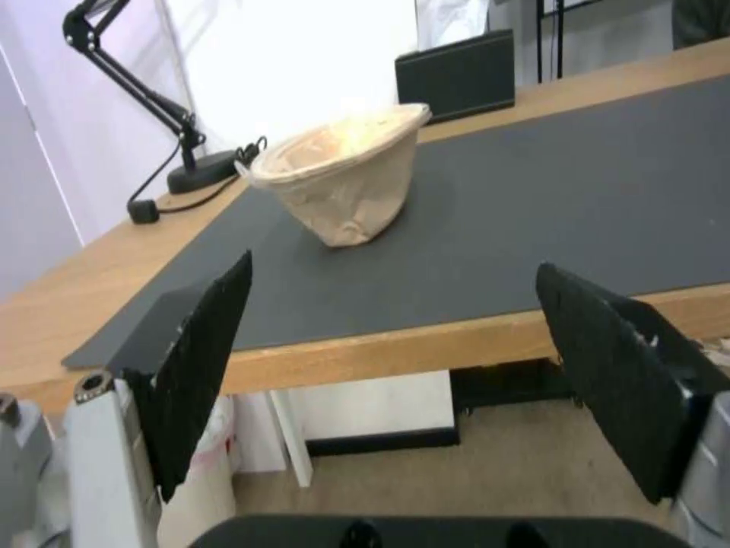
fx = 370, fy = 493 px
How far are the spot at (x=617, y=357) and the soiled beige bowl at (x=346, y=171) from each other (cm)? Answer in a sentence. The 3D distance between the spot at (x=617, y=357) and the soiled beige bowl at (x=346, y=171) comes to 21.1 centimeters.
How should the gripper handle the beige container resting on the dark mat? Grip it gently to avoid crushing it.
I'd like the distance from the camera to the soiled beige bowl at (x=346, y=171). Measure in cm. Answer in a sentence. The soiled beige bowl at (x=346, y=171) sits 27.3 centimeters from the camera.
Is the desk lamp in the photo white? No, the desk lamp is black.
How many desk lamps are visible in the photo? There is one desk lamp visible.
